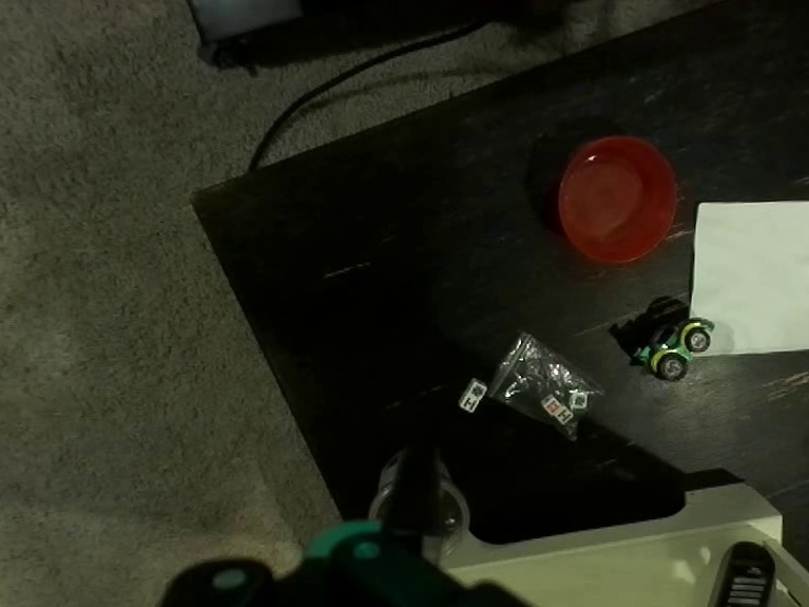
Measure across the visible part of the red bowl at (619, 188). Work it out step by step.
Physical span ≈ 12.4 cm
Edge pixels: (617, 136), (617, 263)
Apparent span = 263 − 136 = 127 px
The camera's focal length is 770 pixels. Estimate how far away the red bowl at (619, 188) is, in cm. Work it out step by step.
Depth = focal length × physical span ÷ apparent span = 770 × 12.4 ÷ 127 = 75.2 cm
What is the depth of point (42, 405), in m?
1.191
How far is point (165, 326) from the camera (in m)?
1.188
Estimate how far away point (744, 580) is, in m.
0.840
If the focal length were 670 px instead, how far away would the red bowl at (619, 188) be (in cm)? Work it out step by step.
Depth = focal length × physical span ÷ apparent span = 670 × 12.4 ÷ 127 = 65.4 cm
